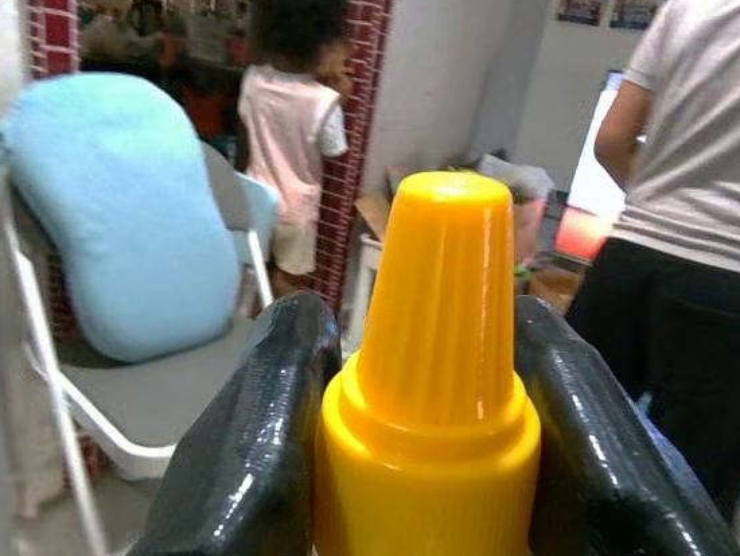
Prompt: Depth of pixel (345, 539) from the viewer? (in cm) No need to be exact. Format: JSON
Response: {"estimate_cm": 7}

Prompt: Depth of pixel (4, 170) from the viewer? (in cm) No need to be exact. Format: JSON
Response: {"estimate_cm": 79}

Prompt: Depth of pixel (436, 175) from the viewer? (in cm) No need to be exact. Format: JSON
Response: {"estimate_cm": 7}

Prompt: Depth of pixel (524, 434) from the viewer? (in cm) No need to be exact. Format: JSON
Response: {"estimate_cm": 7}

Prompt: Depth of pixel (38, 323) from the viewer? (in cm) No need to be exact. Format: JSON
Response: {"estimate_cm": 76}

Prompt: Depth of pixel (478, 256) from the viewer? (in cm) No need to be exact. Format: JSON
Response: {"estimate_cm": 6}

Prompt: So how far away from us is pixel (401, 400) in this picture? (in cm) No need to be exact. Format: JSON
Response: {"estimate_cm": 6}

